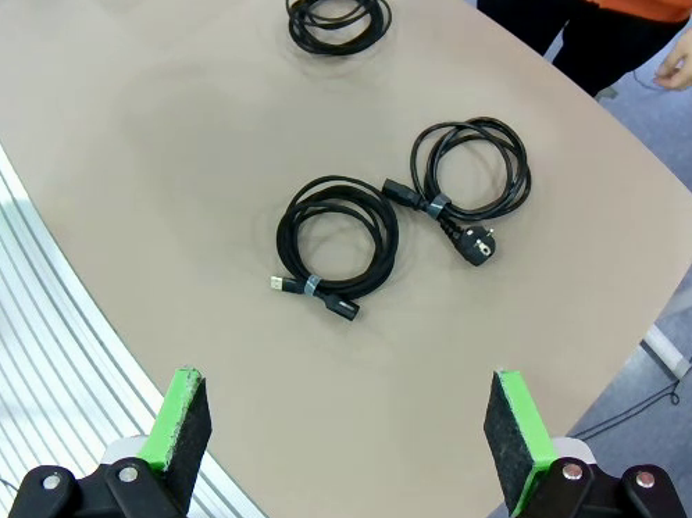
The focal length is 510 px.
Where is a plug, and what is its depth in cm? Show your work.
Position in the image: (474, 245)
Edge pixels: (465, 230), (489, 257)
Size in the image = √((489 - 465)² + (257 - 230)²) = 36 px
Real size ≈ 3.5 cm
Distance = focal length · real size / size in the image = 510 · 3.5 / 36 = 49.6 cm
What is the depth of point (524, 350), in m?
0.48
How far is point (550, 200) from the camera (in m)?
0.52
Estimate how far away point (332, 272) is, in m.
0.52
